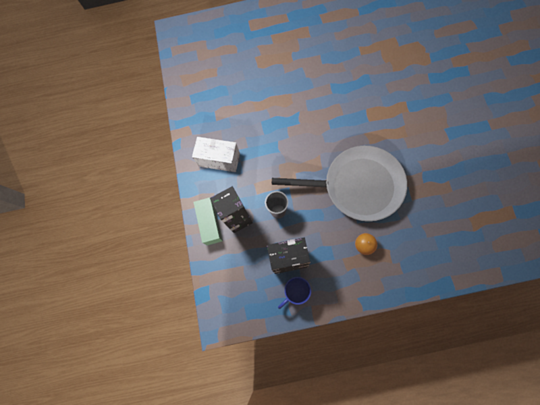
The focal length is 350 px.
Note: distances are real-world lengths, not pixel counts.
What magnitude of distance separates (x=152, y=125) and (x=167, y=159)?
0.252 metres

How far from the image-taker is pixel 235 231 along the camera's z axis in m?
1.080

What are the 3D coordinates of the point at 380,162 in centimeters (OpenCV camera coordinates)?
(35.0, -12.7, 111.6)

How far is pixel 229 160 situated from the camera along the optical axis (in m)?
1.070

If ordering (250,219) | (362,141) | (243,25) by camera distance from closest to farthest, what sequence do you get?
(250,219) < (362,141) < (243,25)

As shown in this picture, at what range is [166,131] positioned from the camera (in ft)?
7.142

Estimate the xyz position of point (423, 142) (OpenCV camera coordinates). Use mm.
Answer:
(494, -194, 1133)

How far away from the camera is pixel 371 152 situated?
110.7cm

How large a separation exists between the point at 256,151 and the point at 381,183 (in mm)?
412

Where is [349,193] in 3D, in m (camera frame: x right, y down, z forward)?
(0.250, -0.028, 1.101)

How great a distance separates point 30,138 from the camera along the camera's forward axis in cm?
222.7

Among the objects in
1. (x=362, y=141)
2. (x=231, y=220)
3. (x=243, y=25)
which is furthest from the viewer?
(x=243, y=25)

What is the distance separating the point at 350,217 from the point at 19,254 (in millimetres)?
1972

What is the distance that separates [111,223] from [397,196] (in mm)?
1643

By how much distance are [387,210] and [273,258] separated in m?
0.398

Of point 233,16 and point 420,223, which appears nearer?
point 420,223

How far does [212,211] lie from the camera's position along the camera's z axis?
106.0cm

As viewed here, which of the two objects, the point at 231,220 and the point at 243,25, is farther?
the point at 243,25

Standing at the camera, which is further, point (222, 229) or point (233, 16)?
point (233, 16)

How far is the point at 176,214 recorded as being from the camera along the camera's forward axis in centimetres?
203.5

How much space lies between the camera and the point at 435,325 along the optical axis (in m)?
1.794

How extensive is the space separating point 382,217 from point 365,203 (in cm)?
7.7

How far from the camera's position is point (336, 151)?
1144 millimetres
